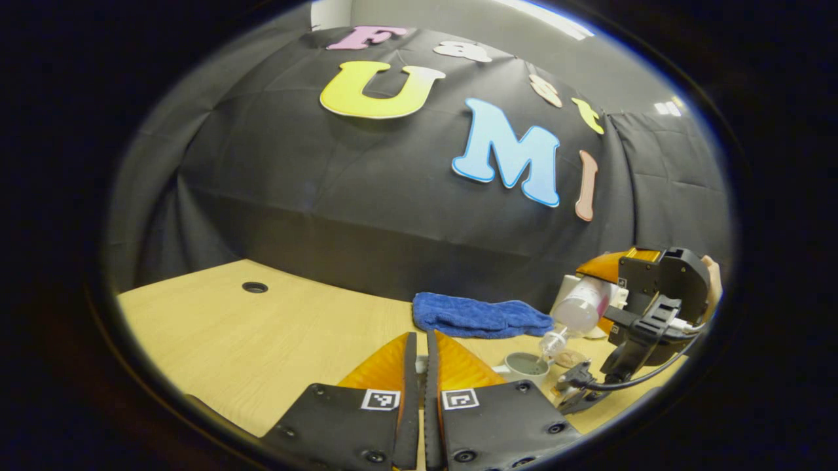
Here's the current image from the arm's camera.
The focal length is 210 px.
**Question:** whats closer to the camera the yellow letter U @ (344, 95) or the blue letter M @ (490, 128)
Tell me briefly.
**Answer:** Closer: the yellow letter U

